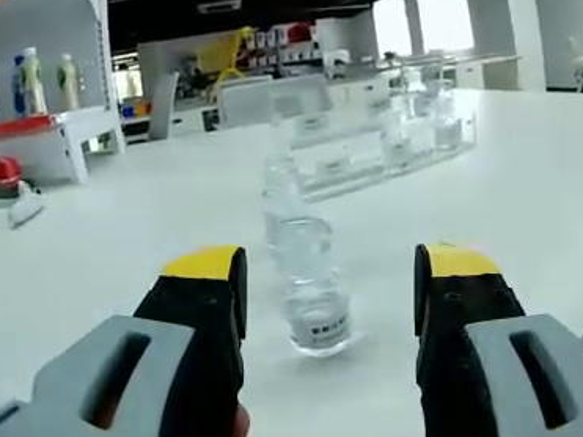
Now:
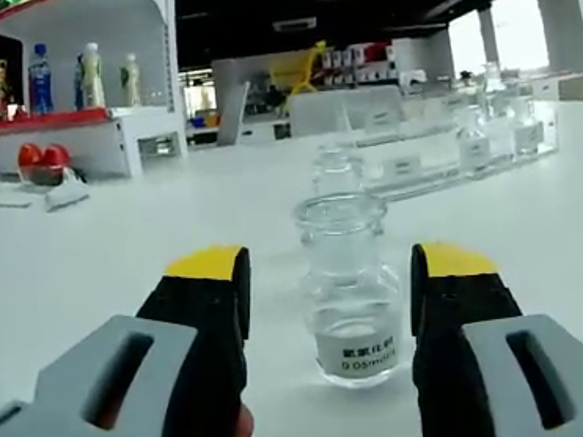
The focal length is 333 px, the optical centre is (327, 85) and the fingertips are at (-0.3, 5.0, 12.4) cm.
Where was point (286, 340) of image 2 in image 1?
[267, 326]
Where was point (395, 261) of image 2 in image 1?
[340, 261]
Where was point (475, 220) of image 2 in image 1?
[399, 215]
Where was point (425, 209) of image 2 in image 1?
[353, 205]
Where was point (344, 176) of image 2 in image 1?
[291, 190]
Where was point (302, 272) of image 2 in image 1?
[272, 270]
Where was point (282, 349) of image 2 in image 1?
[261, 333]
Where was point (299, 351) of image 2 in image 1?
[277, 333]
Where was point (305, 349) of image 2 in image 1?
[282, 331]
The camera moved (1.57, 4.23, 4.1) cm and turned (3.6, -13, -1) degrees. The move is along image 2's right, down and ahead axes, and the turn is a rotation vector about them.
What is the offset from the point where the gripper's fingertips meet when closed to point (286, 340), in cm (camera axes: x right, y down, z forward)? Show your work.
Same point in image 1: (267, 326)
Lens distortion: too large to triangulate
Depth ≈ 14.7 cm
Right of the camera ≈ -2.3 cm
Down from the camera ≈ 14.4 cm
Offset = (right, down, depth) − fingertips = (-2.3, 14.4, 14.7) − (-0.3, 5.0, 12.4) = (-2.0, 9.4, 2.3) cm
Between the fingers? no
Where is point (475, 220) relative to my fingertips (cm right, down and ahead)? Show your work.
Same point in image 1: (399, 215)
Lens distortion: too large to triangulate
Depth ≈ 27.3 cm
Right of the camera ≈ 13.9 cm
Down from the camera ≈ 12.7 cm
Offset = (right, down, depth) − fingertips = (13.9, 12.7, 27.3) − (-0.3, 5.0, 12.4) = (14.2, 7.7, 14.9) cm
Between the fingers? no
